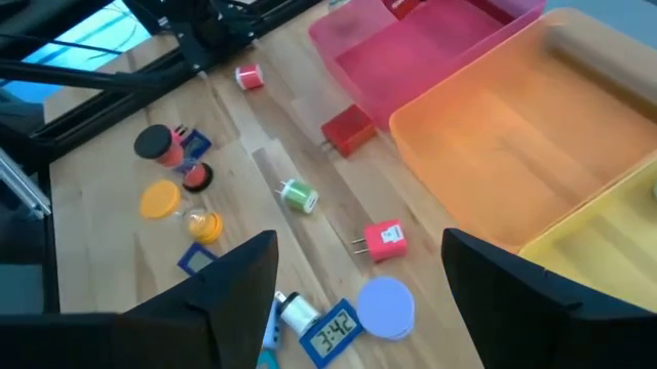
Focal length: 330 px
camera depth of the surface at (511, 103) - 41.3 cm
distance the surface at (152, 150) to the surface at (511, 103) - 43.9 cm
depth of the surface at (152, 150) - 38.3 cm
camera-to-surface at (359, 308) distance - 25.3 cm
